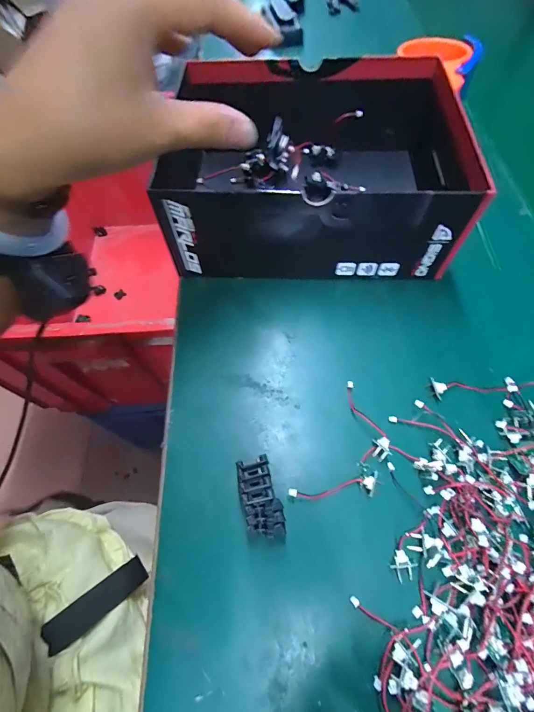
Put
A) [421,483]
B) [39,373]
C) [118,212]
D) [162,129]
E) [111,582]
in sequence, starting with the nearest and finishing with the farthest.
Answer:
[162,129] → [421,483] → [111,582] → [39,373] → [118,212]

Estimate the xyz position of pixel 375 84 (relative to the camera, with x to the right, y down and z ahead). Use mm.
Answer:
(105, -262, 328)

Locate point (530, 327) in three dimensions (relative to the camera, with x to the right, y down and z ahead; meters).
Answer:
(0.219, -0.024, 0.282)

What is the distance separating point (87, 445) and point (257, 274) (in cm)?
85.9

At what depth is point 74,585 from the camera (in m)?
0.286

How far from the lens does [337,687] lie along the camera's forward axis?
0.181m

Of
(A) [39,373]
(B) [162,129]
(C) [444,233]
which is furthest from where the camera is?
(A) [39,373]

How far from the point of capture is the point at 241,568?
8.45 inches

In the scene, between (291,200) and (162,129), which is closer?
(162,129)

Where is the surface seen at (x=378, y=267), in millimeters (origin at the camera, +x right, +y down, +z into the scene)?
(97, -77, 295)

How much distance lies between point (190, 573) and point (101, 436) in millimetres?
843

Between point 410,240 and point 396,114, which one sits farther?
point 396,114

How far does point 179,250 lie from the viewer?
0.286 metres

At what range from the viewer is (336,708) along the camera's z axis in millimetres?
176

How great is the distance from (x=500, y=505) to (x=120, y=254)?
0.931m

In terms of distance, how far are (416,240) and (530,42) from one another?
2010mm

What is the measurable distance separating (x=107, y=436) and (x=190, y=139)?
0.934 metres

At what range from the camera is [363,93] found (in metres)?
0.334

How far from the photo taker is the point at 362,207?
0.242 m

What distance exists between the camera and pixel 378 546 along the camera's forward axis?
209 millimetres

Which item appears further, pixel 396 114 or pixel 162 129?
pixel 396 114

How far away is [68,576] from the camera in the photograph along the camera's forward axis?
290 mm

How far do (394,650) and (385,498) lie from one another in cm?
7.7
